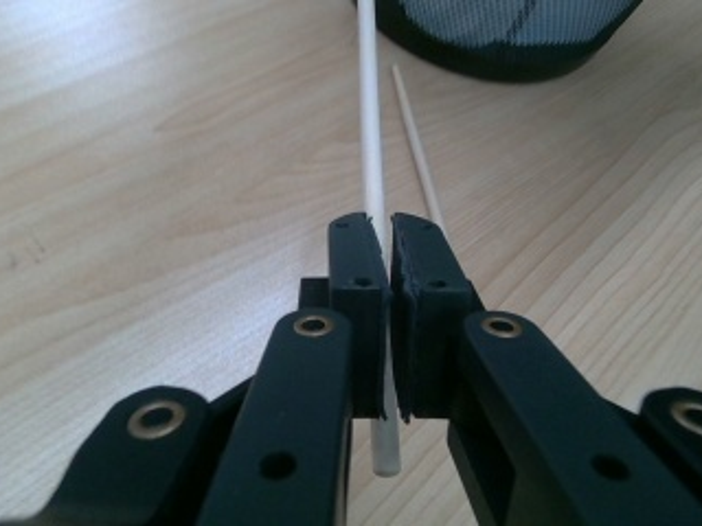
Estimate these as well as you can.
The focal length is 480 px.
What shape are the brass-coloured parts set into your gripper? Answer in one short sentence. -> They are round rings.
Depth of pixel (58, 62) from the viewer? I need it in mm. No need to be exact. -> 236 mm
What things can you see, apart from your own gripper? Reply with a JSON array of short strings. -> ["white rod", "thin pale stick", "dark mesh container", "wood-grain surface"]
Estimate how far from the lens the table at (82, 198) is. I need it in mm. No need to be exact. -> 207 mm
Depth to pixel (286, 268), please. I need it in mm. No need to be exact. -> 209 mm
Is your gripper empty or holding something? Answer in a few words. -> Holding something
